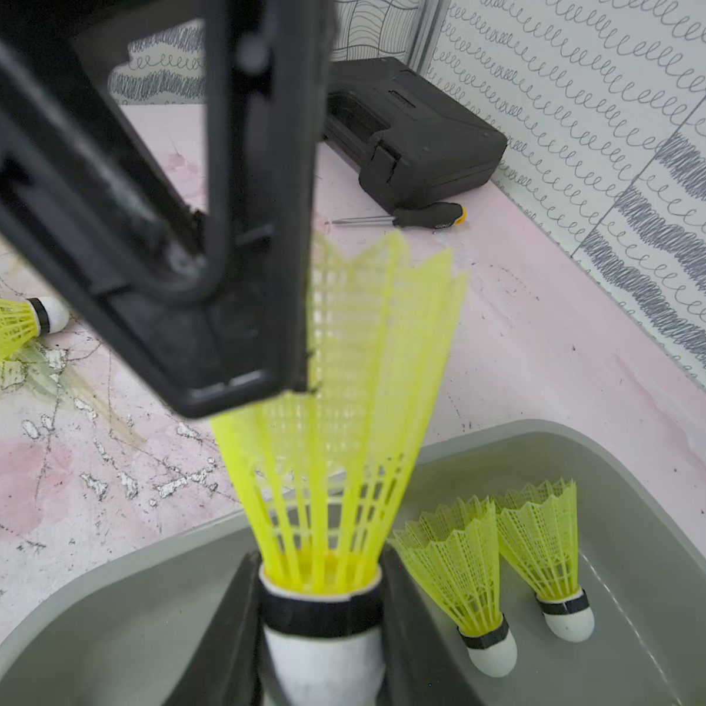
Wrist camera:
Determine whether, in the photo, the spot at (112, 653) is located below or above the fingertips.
below
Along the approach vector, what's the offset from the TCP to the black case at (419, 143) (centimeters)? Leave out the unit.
42.5
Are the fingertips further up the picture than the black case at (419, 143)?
no
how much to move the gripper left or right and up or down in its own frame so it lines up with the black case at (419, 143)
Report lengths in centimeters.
11.3 right, 7.9 up
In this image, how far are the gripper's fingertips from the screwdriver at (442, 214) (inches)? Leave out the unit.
16.8
